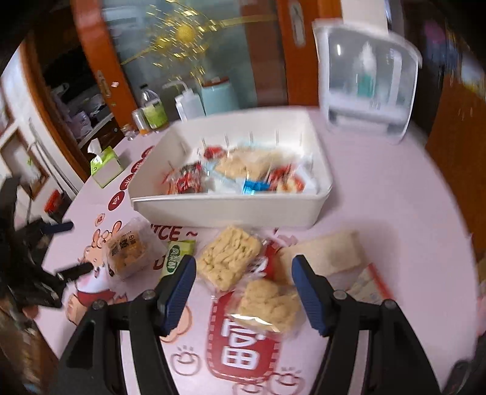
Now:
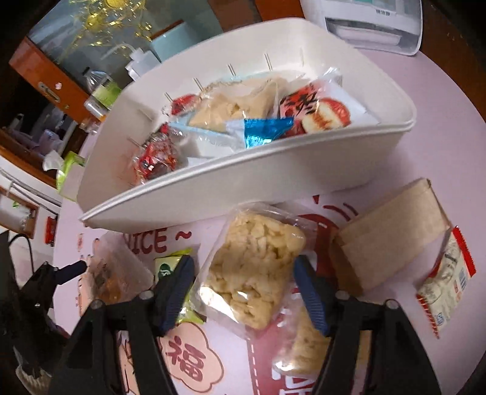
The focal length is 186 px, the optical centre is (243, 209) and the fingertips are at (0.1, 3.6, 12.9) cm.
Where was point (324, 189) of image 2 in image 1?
[280, 224]
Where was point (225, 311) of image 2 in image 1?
[206, 274]
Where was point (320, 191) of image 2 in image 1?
[278, 225]
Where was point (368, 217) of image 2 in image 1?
[302, 246]
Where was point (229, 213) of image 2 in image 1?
[224, 227]
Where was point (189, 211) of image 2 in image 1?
[199, 218]
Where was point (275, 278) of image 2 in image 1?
[239, 262]
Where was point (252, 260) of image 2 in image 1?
[230, 249]
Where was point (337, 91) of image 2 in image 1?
[302, 172]
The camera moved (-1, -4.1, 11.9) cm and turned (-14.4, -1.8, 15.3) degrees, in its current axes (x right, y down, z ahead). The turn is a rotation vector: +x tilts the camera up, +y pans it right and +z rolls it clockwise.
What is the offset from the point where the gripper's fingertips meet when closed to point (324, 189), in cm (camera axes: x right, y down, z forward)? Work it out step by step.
Match in image 1: (280, 224)
Lens distortion: too large to triangulate
Estimated depth ≈ 14.2 cm
Right of the camera ≈ 6.7 cm
Down from the camera ≈ -1.6 cm
From the fingertips = (right, down, depth) - fingertips = (6.7, -1.6, 14.2) - (0.1, 3.6, 12.9) = (6.6, -5.2, 1.3) cm
Between the fingers? no
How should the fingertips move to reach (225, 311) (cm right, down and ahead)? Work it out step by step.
Match in image 1: (206, 274)
Lens distortion: significant, but it mostly cancels in the depth
With the camera's turn undone = (206, 274) rotated by (14.4, 1.8, -15.3) degrees = (225, 231)
Shift in y = 231 - 311 = -80 px
Pixels from centre = 231 - 209 = 22 px
Depth = (focal length · move down - pixels from centre · move ahead) / shift = (186 · (-4.1) - 22 · 11.9) / (-80) = (-762.6 - 261.8) / (-80) = -1024.4 / (-80) = 12.8 cm
Right of the camera ≈ -1.4 cm
Down from the camera ≈ 7.9 cm
From the fingertips = (right, down, depth) - fingertips = (-1.4, 7.9, 12.8) - (0.1, 3.6, 12.9) = (-1.5, 4.3, -0.1) cm
Between the fingers? no
